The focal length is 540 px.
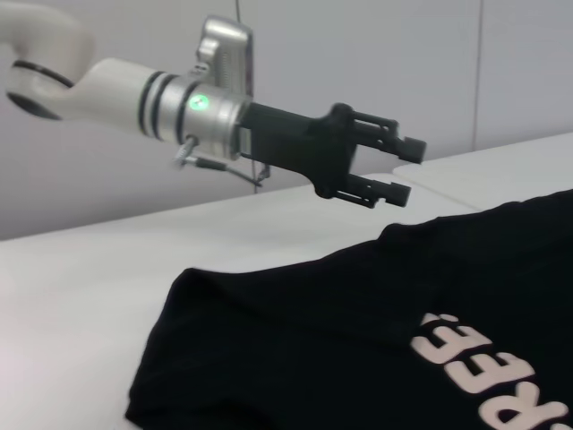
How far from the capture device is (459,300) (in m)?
0.472

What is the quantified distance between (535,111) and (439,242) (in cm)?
51.6

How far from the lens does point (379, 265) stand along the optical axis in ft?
1.769

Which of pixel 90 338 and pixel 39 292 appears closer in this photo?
pixel 90 338

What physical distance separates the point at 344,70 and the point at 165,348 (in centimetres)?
54.2

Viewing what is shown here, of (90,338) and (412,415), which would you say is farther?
(90,338)

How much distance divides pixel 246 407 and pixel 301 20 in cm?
58.7

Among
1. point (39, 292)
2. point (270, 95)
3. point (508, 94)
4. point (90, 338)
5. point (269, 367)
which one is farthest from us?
point (508, 94)

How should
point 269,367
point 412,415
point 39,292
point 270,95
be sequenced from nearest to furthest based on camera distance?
point 412,415 → point 269,367 → point 39,292 → point 270,95

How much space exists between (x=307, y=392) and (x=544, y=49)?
80.3 centimetres

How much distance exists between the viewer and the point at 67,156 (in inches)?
29.38

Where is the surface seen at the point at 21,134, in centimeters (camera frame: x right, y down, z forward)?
(-35.6, -10.8, 72.1)

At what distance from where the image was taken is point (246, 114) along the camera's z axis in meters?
0.498

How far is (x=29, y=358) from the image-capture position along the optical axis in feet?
1.455

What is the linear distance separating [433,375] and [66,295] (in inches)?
14.33

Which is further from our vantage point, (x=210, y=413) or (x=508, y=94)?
(x=508, y=94)

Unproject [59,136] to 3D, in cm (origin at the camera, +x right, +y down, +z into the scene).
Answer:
(-31.1, -10.8, 73.5)

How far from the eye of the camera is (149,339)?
45.1 cm

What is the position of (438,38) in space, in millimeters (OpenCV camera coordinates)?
(230, -280, 858)

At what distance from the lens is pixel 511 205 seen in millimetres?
662

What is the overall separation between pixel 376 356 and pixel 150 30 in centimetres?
53.5

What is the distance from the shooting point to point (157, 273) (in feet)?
1.895

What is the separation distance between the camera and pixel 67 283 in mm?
570
